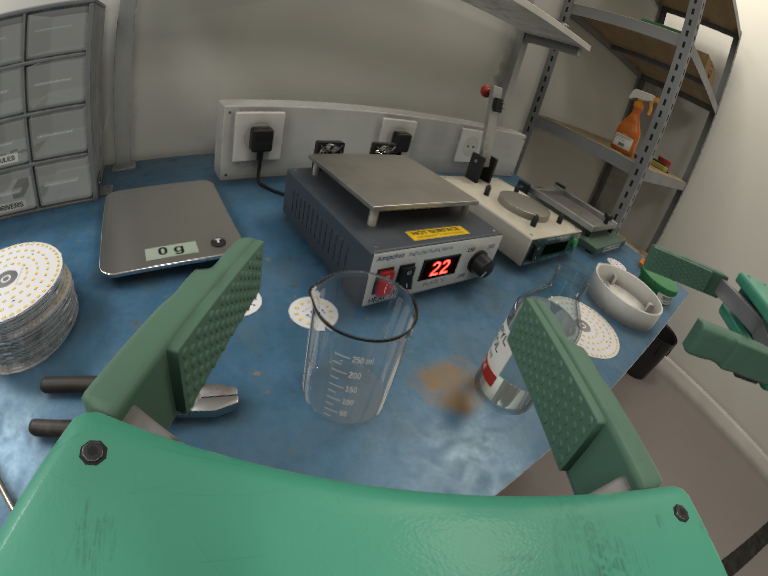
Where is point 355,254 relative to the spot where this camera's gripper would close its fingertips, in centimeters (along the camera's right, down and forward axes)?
(-3.2, -3.5, 22.1)

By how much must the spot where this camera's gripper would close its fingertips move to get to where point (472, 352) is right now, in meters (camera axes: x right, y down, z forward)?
(0.086, 0.063, 0.225)

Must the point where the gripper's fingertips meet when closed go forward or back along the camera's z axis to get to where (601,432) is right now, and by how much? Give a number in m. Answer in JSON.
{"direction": "back", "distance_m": 0.061}

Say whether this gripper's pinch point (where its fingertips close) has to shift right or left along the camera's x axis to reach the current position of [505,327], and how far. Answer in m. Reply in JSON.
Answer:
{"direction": "right", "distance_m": 0.094}

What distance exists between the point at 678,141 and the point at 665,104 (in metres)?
1.010

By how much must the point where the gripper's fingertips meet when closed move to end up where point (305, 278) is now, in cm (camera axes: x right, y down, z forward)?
(-9.0, -1.3, 26.3)

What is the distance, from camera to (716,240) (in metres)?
1.351

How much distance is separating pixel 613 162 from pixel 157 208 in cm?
113.5

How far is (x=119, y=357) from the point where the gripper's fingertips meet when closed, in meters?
0.101

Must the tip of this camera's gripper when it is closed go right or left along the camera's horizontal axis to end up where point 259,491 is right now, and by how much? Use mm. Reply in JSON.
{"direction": "left", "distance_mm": 19}

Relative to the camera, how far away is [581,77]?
116.7 cm

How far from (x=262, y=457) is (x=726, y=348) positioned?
0.318 m

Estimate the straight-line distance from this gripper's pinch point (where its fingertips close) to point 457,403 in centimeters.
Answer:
20.2

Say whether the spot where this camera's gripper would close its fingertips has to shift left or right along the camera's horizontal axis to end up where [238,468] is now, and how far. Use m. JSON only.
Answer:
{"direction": "left", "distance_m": 0.023}

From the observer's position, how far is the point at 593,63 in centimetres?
115.4

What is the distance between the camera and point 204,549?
0.102 feet

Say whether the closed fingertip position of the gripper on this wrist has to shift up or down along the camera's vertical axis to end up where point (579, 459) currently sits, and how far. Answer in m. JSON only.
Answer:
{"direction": "down", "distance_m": 0.047}

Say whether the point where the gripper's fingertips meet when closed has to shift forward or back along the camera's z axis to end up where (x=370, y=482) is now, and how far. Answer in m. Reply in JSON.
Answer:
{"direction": "forward", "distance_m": 0.091}

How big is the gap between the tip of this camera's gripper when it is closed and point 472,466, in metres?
0.190

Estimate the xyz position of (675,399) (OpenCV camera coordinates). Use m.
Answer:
(1.557, 0.595, 1.529)
